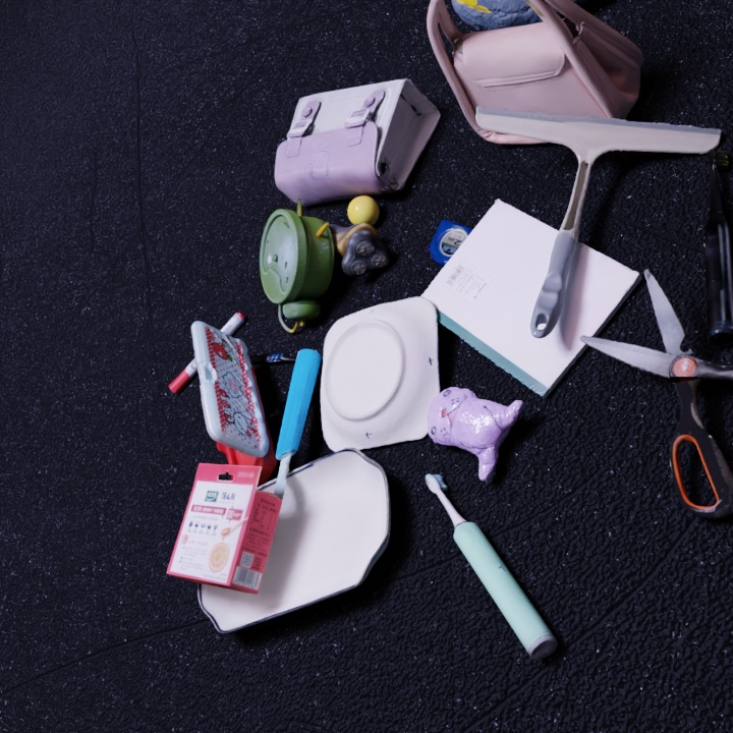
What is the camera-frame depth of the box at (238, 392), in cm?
110.8
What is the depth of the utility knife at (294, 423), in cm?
105.3
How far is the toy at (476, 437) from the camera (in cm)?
91.5
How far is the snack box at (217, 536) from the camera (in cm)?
100.4
